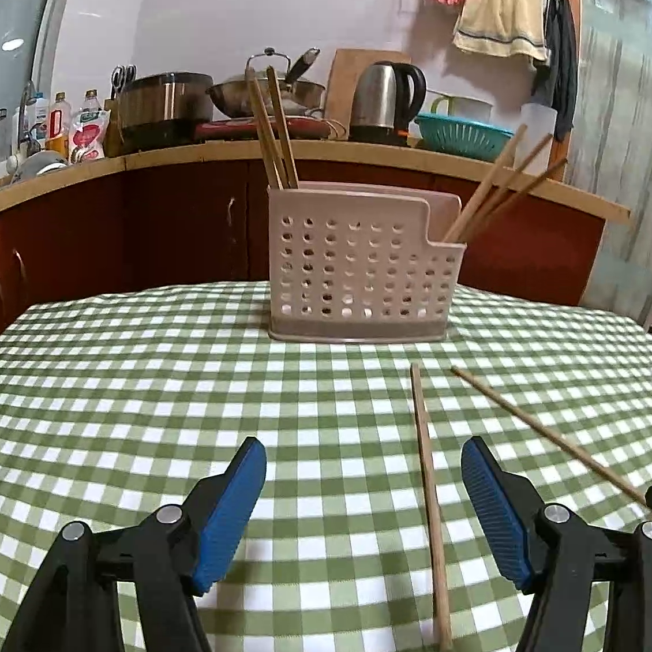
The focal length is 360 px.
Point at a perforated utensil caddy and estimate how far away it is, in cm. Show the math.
Location: (356, 266)
Edges: (269, 262), (461, 262)
Span in the image = 461 - 269 = 192 px
Real span ~ 17.7 cm
Distance from the camera = focal length * real span / span in the image = 360 * 17.7 / 192 = 33.2 cm
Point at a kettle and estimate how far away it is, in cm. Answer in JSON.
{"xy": [385, 102], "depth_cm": 67.9}
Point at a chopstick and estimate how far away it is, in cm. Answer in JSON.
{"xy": [433, 516], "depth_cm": 19.0}
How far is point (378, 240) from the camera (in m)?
0.295
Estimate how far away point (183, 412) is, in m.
0.243
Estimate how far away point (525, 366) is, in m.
0.345
